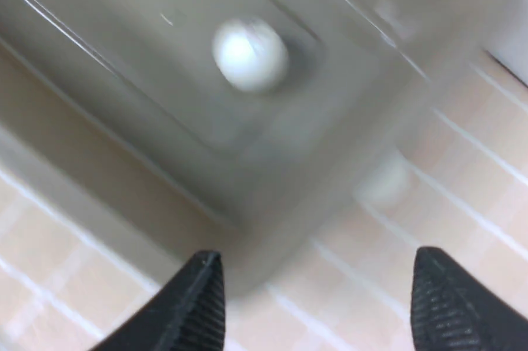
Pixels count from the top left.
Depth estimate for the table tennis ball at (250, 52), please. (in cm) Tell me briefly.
The range from the camera to the table tennis ball at (250, 52) is 29.5 cm.
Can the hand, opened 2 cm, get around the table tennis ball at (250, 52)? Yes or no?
No.
